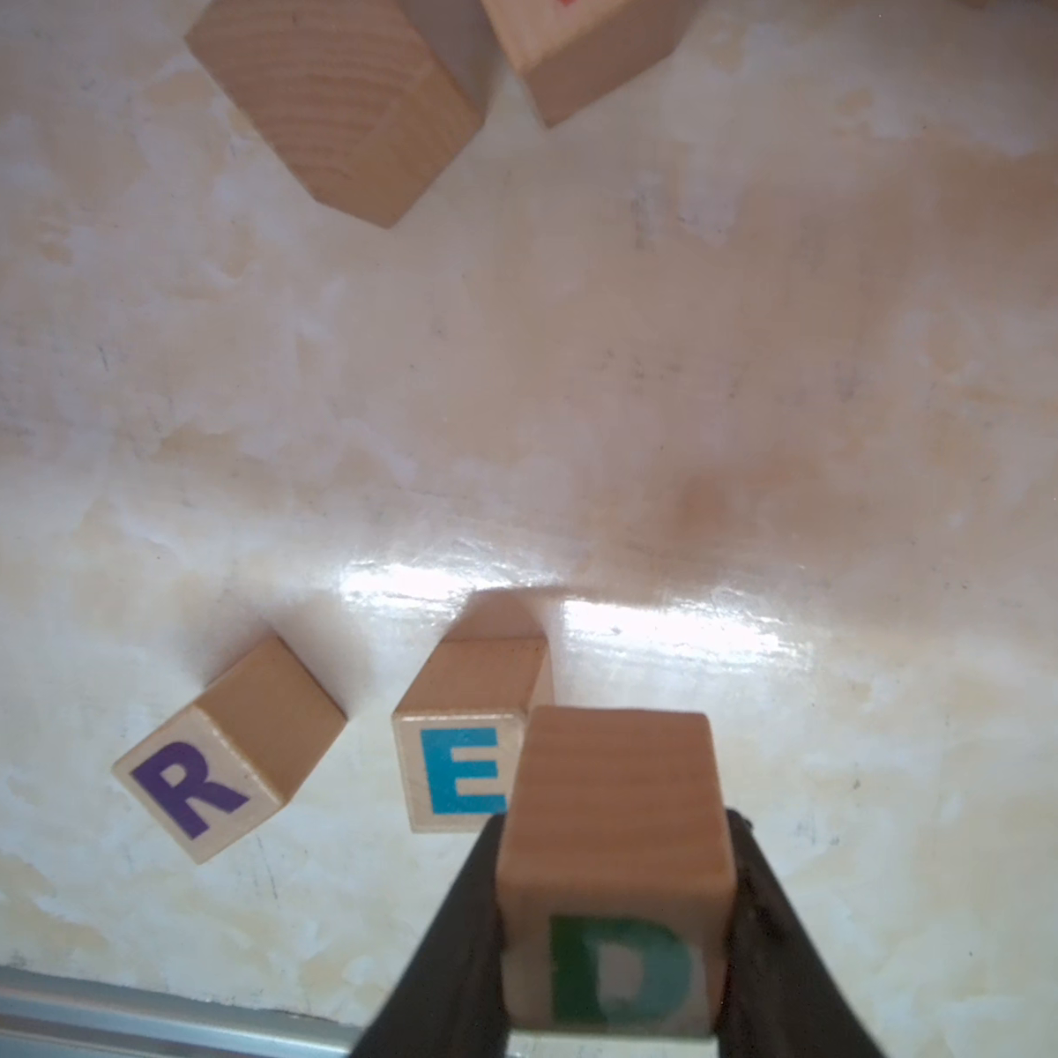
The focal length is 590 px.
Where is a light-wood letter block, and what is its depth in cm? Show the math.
Position in the image: (616, 868)
Opposite edges: (497, 865), (735, 877)
Size in pixels = √((735 - 497)² + (877 - 865)²) = 238 px
Physical size ≈ 2.9 cm
Distance from the camera = focal length × physical size / size in pixels = 590 × 2.9 / 238 = 7.2 cm
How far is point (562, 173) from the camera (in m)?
0.12
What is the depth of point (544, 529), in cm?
14.3
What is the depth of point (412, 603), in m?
0.15
